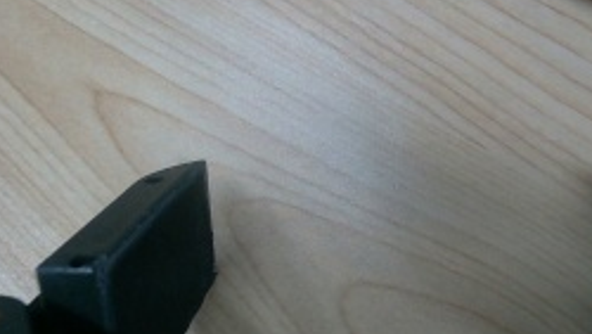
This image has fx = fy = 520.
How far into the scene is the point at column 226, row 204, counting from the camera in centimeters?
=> 11.1
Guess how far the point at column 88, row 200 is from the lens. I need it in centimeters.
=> 11.6
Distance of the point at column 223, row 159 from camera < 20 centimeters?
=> Yep.
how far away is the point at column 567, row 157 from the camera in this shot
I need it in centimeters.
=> 10.7
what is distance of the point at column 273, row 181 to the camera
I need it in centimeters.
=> 11.2
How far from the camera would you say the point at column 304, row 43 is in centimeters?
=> 13.0
